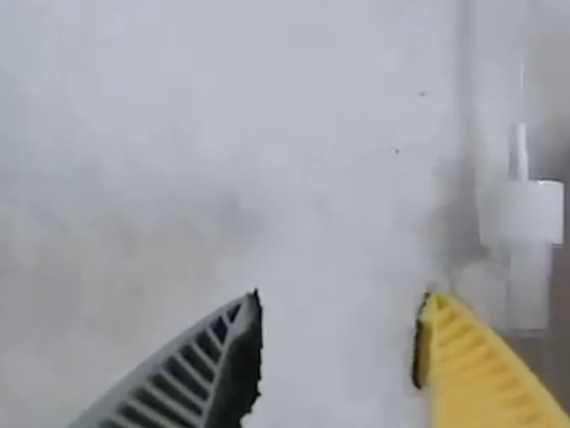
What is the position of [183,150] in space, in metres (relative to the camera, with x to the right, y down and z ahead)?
(-0.033, -0.020, 0.213)

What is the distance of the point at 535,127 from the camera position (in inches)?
8.57

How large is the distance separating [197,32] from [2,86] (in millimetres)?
65

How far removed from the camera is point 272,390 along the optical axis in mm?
193

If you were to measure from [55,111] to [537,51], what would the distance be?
16.4 centimetres

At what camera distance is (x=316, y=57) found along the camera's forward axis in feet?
0.736

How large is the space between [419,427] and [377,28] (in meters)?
0.133

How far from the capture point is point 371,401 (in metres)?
0.193

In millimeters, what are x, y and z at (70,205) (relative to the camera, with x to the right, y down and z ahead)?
(-66, -2, 206)

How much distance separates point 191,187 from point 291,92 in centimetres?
4.7

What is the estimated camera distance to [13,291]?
0.198m

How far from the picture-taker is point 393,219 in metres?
0.209

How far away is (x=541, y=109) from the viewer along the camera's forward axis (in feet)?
0.720

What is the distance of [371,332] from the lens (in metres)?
0.198

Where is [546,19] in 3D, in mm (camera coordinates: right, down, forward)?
(92, -69, 229)

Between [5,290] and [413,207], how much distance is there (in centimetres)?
12.7

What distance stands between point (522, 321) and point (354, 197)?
0.064 metres

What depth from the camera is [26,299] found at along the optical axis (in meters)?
0.198
